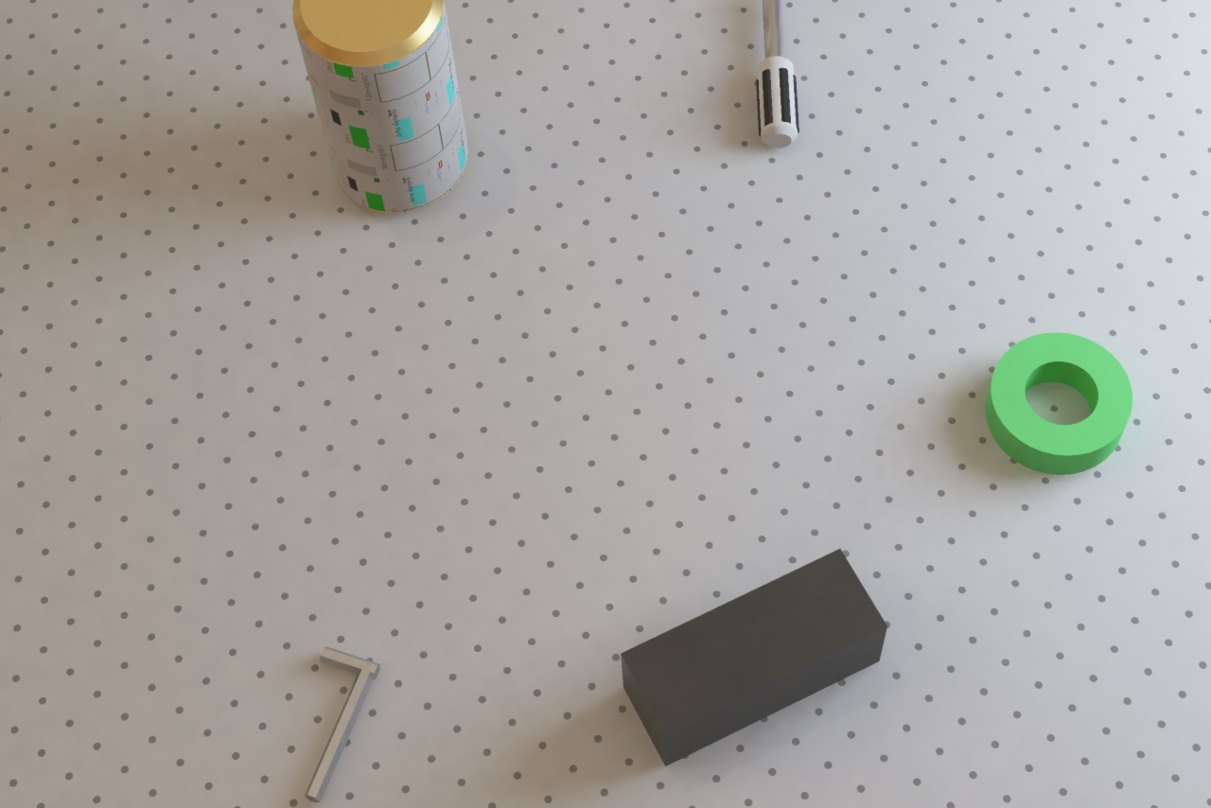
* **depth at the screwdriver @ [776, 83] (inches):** 39
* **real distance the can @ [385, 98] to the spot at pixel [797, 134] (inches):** 8
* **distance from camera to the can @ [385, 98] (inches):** 35
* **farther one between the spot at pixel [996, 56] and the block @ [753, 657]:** spot at pixel [996, 56]
